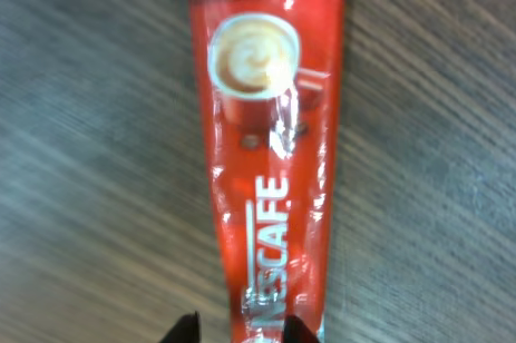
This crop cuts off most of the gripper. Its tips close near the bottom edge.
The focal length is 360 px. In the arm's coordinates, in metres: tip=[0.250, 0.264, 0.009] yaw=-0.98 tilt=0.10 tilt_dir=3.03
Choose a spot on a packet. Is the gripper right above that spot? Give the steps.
Packet: at (268, 40)
Spot straight below the gripper: (245, 276)
Gap right in the picture ≈ 0.004 m
Gap up in the picture ≈ 0.071 m
Picture right, in the arm's axes = (cos(yaw), sin(yaw)) = (cos(-0.98), sin(-0.98)) = (0.557, -0.830)
Picture up, in the arm's axes = (-sin(yaw), cos(yaw)) = (0.830, 0.557)
Move = gap right × picture right + gap up × picture up = 0.004 × (0.557, -0.830) + 0.071 × (0.830, 0.557) = (0.061, 0.036) m
Target = tip + move = (0.250, 0.264) + (0.061, 0.036) = (0.311, 0.300) m
Length of the move = √(0.061² + 0.036²) = 0.071 m
Lined up (within 0.02 m)? 0.071 ≥ 0.02, so no
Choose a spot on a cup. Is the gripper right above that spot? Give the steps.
Cup: at (270, 89)
Spot straight below the gripper: (245, 276)
Gap right in the picture ≈ 0.005 m
Gap up in the picture ≈ 0.062 m
Picture right, in the arm's axes = (cos(yaw), sin(yaw)) = (cos(-0.98), sin(-0.98)) = (0.557, -0.830)
Picture up, in the arm's axes = (-sin(yaw), cos(yaw)) = (0.830, 0.557)
Move = gap right × picture right + gap up × picture up = 0.005 × (0.557, -0.830) + 0.062 × (0.830, 0.557) = (0.054, 0.030) m
Target = tip + move = (0.250, 0.264) + (0.054, 0.030) = (0.304, 0.294) m
Length of the move = √(0.054² + 0.030²) = 0.062 m
Lined up (within 0.02 m)? 0.062 ≥ 0.02, so no
